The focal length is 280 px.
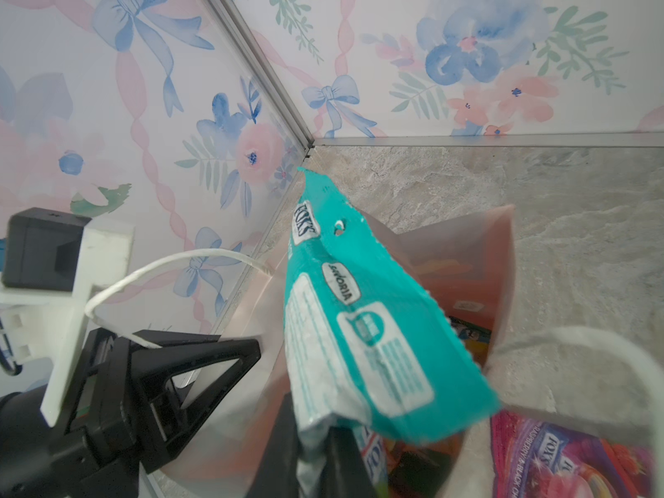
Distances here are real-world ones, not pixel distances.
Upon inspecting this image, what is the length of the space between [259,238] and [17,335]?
572 millimetres

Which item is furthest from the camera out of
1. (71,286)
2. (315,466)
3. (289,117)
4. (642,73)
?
(289,117)

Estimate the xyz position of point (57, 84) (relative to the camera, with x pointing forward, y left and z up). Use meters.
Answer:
(0.351, 0.369, 0.208)

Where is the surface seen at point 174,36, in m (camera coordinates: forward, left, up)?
(0.459, 0.268, 0.340)

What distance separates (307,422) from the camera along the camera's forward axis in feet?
0.215

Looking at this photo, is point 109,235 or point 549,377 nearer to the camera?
point 109,235

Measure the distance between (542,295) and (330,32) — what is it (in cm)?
48.5

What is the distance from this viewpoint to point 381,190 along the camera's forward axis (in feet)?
1.749

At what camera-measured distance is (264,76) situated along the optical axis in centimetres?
59.1

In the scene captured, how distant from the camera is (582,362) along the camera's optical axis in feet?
1.021

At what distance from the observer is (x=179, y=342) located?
17.6 cm

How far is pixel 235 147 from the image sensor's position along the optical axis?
59.2cm

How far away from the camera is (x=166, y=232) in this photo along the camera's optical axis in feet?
1.654

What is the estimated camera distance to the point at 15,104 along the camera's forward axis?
1.059 ft

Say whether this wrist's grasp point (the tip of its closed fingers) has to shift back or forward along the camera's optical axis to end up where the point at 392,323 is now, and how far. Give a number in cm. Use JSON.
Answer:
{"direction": "back", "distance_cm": 1.8}

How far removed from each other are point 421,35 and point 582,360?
1.435ft

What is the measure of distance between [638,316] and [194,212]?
649 mm

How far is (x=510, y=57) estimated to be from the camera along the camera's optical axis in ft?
1.303

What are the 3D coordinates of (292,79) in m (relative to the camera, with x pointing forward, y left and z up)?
(0.594, 0.087, 0.340)

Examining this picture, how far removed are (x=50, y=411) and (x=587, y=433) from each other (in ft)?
1.391

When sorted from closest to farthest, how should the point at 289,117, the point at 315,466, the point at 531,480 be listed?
1. the point at 315,466
2. the point at 531,480
3. the point at 289,117

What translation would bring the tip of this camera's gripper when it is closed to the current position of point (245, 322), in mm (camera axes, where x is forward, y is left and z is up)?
(104, 55, 1)

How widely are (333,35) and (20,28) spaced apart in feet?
1.386

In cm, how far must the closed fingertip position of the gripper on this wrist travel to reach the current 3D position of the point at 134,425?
10.9

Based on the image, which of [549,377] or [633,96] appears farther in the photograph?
[633,96]

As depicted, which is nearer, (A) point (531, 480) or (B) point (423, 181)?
(A) point (531, 480)

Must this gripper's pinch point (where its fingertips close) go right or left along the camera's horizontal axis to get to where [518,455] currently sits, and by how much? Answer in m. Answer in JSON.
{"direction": "right", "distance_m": 0.187}
